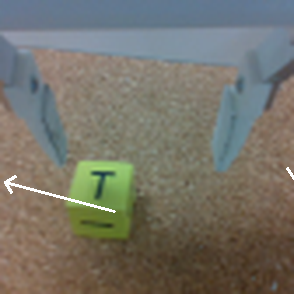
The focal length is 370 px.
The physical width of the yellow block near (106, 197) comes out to 1.4 in.
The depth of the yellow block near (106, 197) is 8.4 in.
